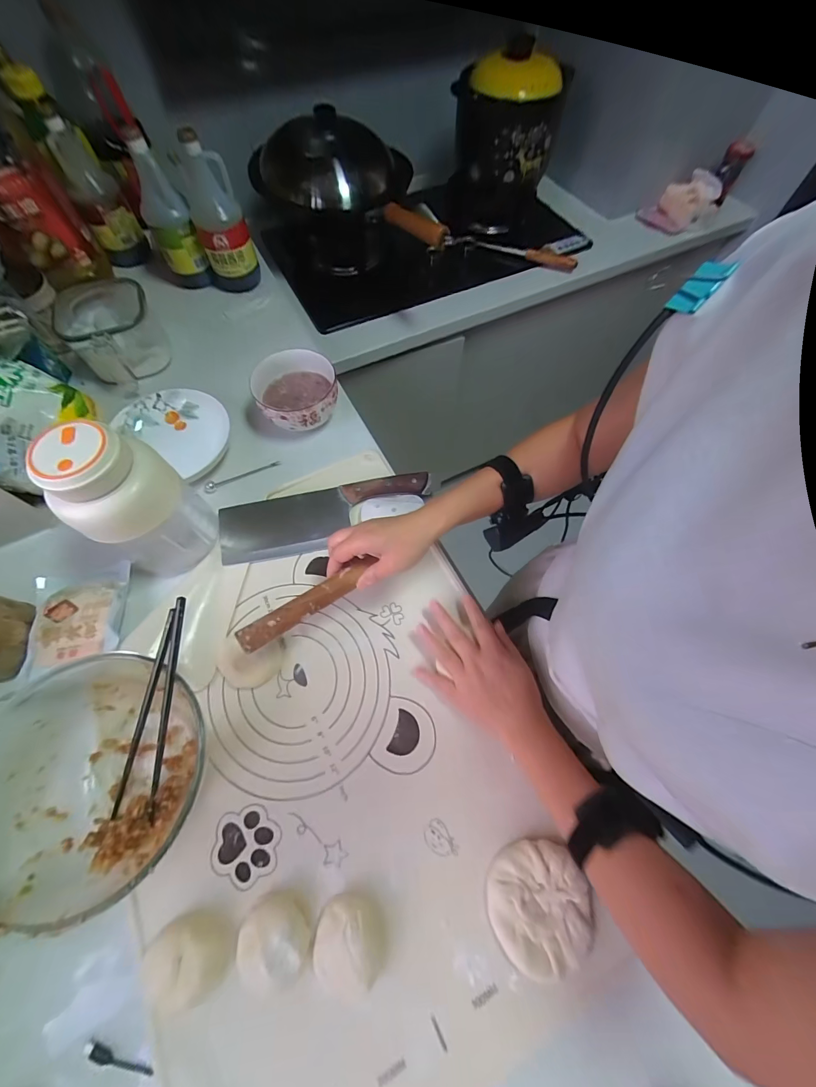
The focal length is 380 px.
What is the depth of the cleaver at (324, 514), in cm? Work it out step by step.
Opposite edges: (218, 531), (429, 491)
Real span: about 30.0 cm
Span in the image = sqrt((429 - 218)^2 + (531 - 491)^2) = 215 px
Depth = focal length * real span / span in the image = 380 * 30.0 / 215 = 53.0 cm
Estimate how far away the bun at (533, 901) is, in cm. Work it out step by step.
Opposite edges: (539, 837), (539, 983)
Real span: about 13.8 cm
Span in the image = 983 - 837 = 146 px
Depth = focal length * real span / span in the image = 380 * 13.8 / 146 = 35.9 cm
